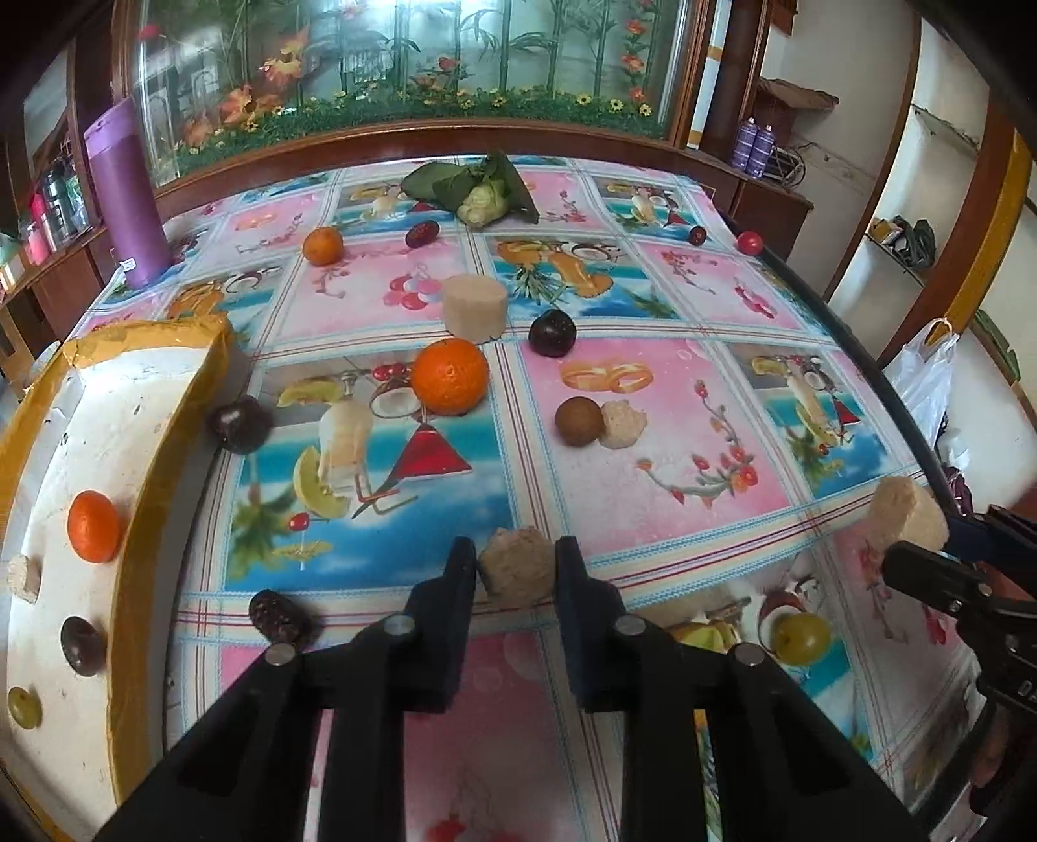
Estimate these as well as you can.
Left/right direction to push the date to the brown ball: right.
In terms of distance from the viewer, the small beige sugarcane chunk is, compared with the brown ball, closer.
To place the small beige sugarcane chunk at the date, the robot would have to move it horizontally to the left in the image.
